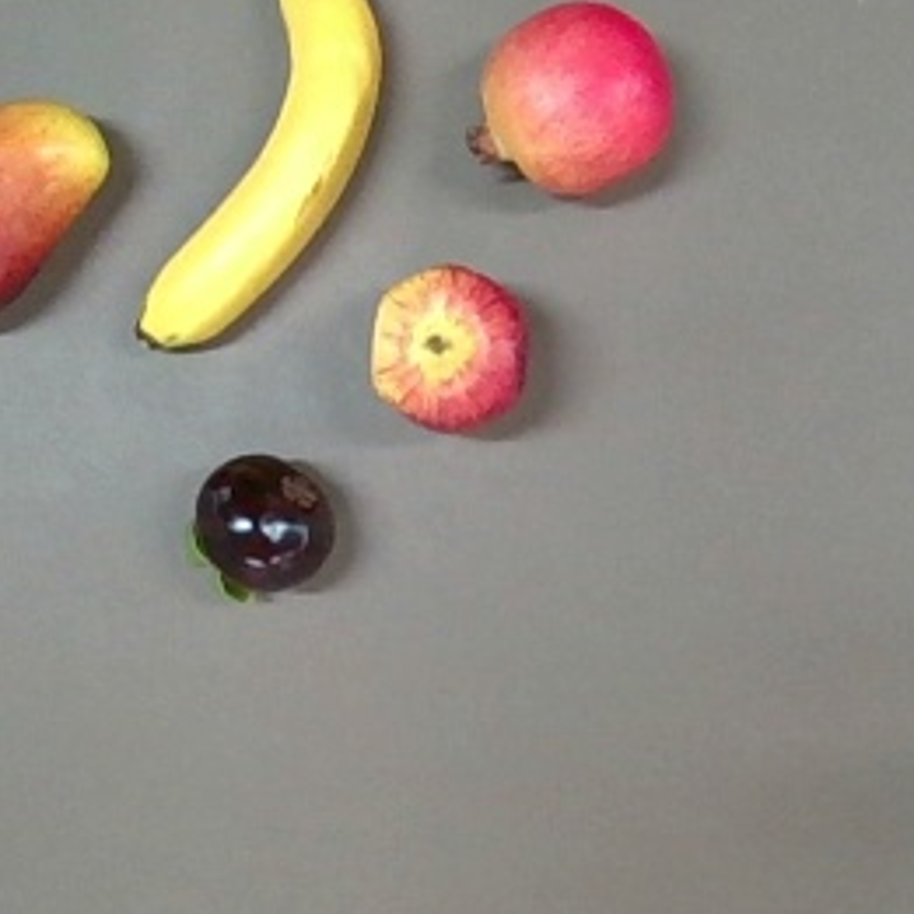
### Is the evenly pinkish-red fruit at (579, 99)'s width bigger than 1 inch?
yes

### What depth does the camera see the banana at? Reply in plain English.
Roughly 22.8 inches.

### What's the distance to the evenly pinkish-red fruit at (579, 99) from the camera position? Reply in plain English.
The evenly pinkish-red fruit at (579, 99) sits about 21.2 inches away.

